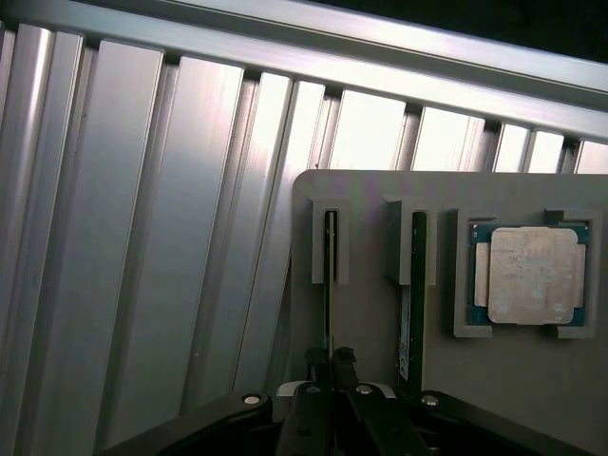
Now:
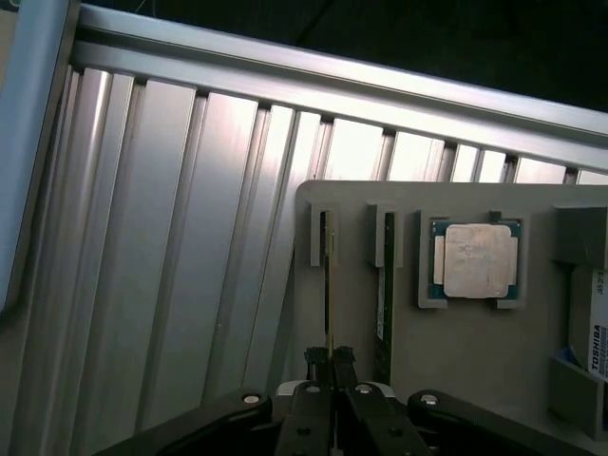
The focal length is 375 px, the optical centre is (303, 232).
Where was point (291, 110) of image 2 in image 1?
[287, 80]
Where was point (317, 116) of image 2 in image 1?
[321, 87]
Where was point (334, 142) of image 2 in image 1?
[342, 122]
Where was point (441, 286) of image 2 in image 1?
[484, 309]
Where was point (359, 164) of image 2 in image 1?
[375, 149]
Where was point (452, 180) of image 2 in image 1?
[495, 169]
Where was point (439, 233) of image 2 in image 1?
[482, 238]
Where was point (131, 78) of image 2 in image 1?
[80, 38]
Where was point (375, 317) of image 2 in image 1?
[396, 348]
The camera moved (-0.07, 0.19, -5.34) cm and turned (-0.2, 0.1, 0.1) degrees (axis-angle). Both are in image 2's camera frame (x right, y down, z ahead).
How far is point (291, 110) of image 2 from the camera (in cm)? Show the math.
In image 1: (287, 80)
Lens distortion: small
Corrected for the turn = (287, 80) rotated by (0.2, -0.1, -0.1) degrees = (286, 78)
Disparity in y = 78 - 110 = -32 px
Pixels from centre = 78 - 232 = -154 px
Depth = (focal length * move down - pixels from centre * move ahead) / disparity = (375 * 0.19 - (-154) * (-5.34)) / (-32) = (71.25 - 822.36) / (-32) = -751.11 / (-32) = 23.5 cm
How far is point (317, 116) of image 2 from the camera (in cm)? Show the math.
In image 1: (321, 87)
Lens distortion: small
Corrected for the turn = (321, 87) rotated by (0.2, -0.1, -0.1) degrees = (320, 85)
Disparity in y = 85 - 116 = -31 px
Pixels from centre = 85 - 232 = -147 px
Depth = (focal length * move down - pixels from centre * move ahead) / disparity = (375 * 0.19 - (-147) * (-5.34)) / (-31) = (71.25 - 784.98) / (-31) = -713.73 / (-31) = 23.0 cm
